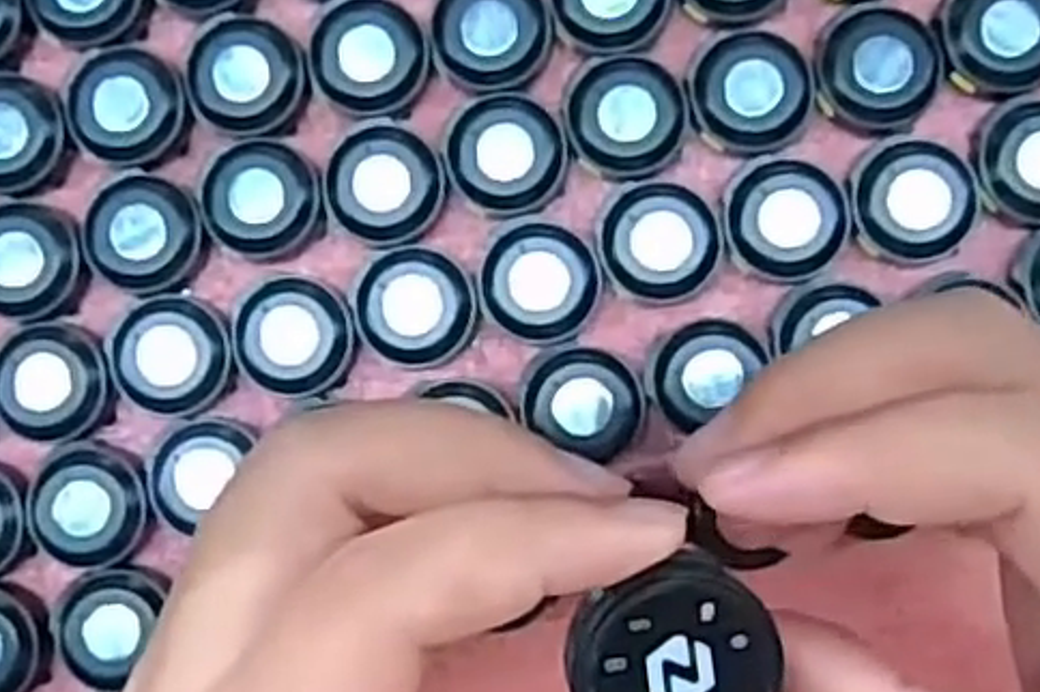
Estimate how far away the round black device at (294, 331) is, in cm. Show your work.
Edges: (235, 342), (355, 342)
True size ≈ 2.9 cm
Size in the image = 355 − 235 = 120 px
Focal length ≈ 1300 px
Depth = focal length × true size ÷ size in the image = 1300 × 2.9 ÷ 120 = 31.4 cm
